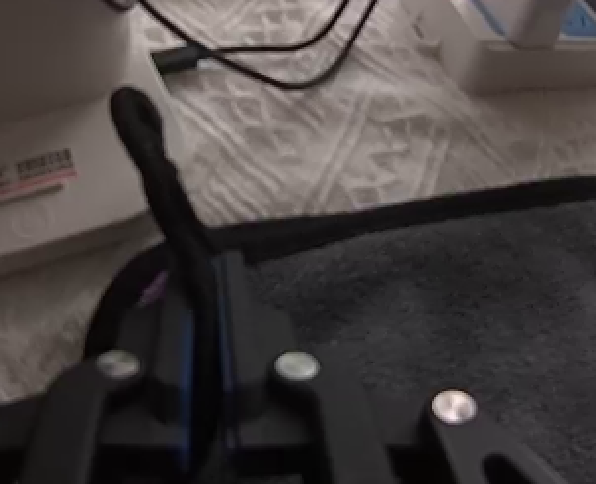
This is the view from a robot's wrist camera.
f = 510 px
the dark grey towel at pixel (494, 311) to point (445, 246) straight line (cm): 2.4
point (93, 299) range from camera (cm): 12.5
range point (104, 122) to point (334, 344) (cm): 9.2
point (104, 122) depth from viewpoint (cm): 14.0
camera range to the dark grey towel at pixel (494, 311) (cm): 13.5
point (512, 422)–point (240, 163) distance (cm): 11.1
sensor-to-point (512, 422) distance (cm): 11.9
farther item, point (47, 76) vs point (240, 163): point (240, 163)
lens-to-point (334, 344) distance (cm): 12.2
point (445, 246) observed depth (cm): 14.2
